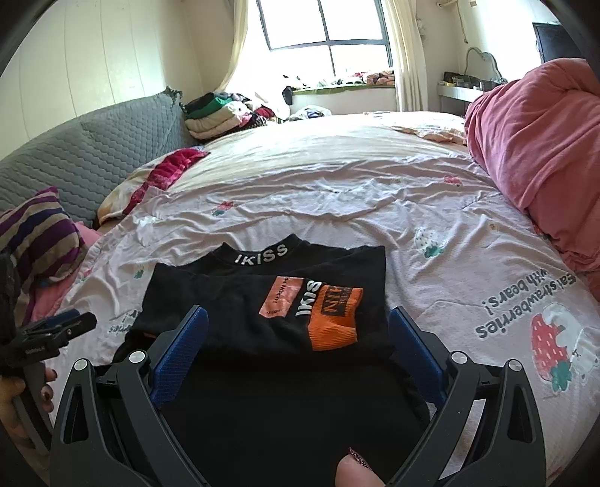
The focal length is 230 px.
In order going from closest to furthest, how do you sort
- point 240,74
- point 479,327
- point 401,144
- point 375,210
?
point 479,327, point 375,210, point 401,144, point 240,74

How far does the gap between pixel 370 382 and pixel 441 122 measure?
4.657ft

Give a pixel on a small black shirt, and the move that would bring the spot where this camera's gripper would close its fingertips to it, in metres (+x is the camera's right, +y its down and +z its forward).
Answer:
(240, 304), offset (-0.080, 0.043, 0.172)

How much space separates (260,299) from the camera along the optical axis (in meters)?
0.300

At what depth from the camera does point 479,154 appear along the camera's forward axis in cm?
49.2

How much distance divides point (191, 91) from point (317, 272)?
2.748 meters

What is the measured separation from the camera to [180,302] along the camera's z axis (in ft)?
1.018

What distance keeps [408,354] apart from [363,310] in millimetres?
170

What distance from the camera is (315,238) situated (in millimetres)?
413

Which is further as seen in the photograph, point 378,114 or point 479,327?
point 378,114

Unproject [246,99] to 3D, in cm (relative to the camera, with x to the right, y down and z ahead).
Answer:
(-48.8, -140.4, 183.8)

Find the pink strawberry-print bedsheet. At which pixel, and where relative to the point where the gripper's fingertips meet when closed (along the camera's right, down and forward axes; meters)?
(468,262), offset (0.254, -0.011, 0.146)

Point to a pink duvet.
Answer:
(539, 127)

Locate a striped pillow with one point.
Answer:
(33, 232)

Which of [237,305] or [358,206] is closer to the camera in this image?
[237,305]

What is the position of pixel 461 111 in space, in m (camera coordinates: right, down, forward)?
(2.049, -1.688, 1.953)

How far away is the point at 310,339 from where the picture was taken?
0.751 ft

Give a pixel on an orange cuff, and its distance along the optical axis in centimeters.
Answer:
[333,318], 25.2 centimeters

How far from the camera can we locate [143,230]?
1.903 feet

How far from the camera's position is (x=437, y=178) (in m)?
0.490

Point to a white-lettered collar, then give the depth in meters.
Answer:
(260, 255), 0.385 meters

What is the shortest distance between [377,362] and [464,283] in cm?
16.8

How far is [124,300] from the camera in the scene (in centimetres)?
37.0
